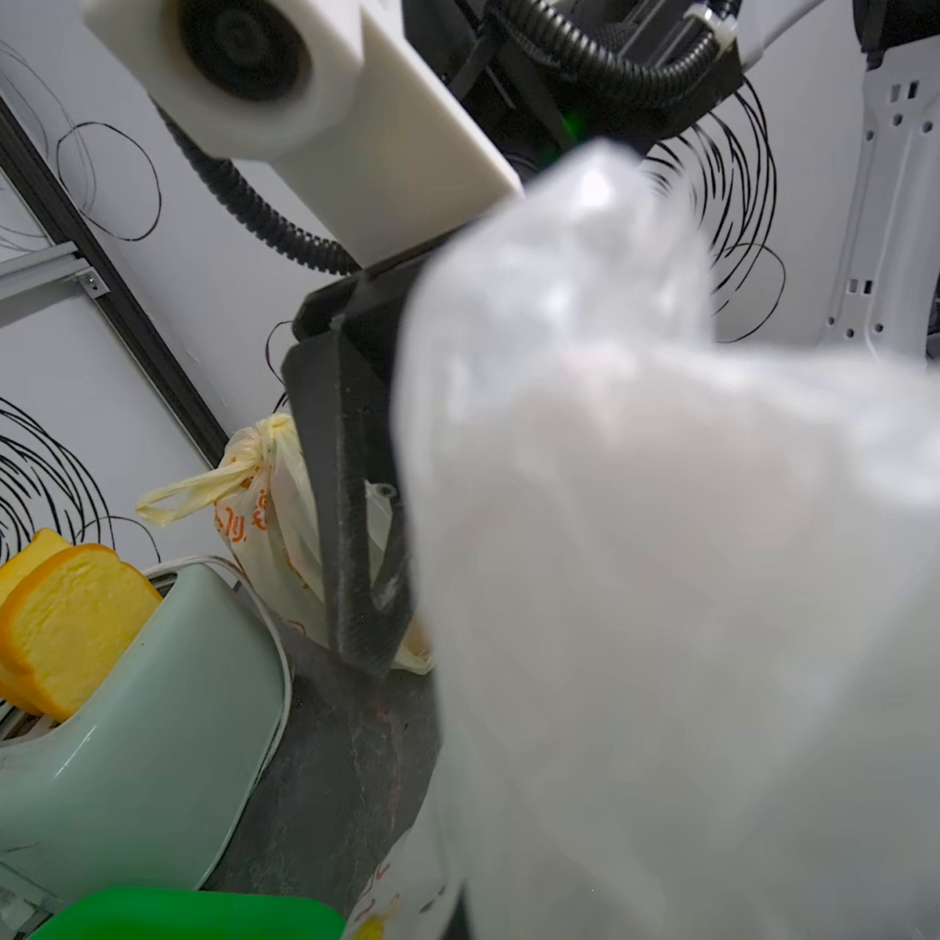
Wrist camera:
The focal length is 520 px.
In which direction and by how much should the end effector translate sideways to align with the plastic bag at (x=260, y=494) in cm?
left by 23.8

Determine if the end effector, advanced 70 cm along its pointing direction, would still be short of the plastic bag at (x=260, y=494). Answer yes or no.
No

